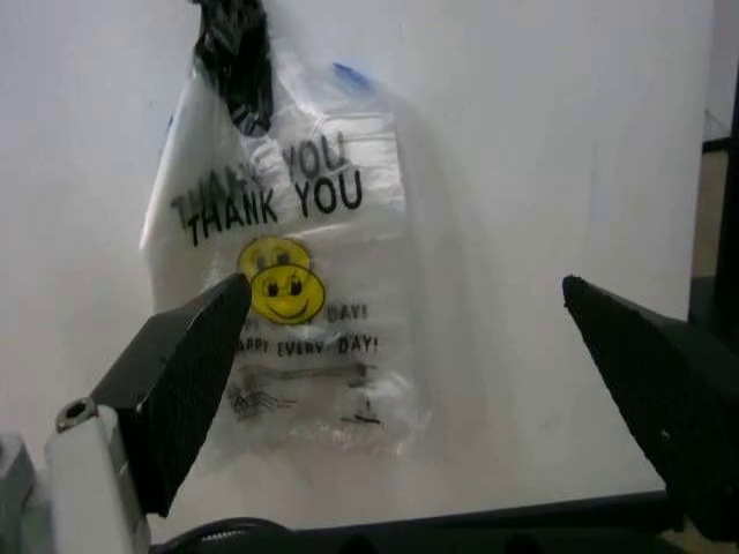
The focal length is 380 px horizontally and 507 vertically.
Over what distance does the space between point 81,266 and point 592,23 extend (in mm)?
673

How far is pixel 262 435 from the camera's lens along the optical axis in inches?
20.42

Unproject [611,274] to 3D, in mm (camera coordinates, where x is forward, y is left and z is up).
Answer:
(461, -304, 5)

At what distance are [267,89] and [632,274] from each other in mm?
466

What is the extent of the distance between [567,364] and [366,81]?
1.219 feet

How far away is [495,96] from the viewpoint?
42.4 cm

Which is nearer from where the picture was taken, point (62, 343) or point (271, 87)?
point (271, 87)

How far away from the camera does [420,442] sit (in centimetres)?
53.0

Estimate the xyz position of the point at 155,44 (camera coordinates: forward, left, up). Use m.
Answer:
(0.436, 0.248, 0.207)

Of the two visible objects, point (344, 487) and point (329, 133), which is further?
point (344, 487)

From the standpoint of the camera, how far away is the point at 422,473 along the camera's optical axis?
1.777 feet

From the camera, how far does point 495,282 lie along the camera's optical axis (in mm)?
472

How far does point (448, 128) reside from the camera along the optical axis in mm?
435

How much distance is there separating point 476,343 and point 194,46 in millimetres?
424

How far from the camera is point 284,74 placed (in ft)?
1.34

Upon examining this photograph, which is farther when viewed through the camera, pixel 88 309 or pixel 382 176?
pixel 88 309

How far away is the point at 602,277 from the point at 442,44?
0.29 m

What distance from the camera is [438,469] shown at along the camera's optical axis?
21.20 inches

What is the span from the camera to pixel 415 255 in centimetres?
47.1

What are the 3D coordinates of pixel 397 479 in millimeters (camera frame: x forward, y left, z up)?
(546, -46, -219)

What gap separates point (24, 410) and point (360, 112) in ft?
2.02
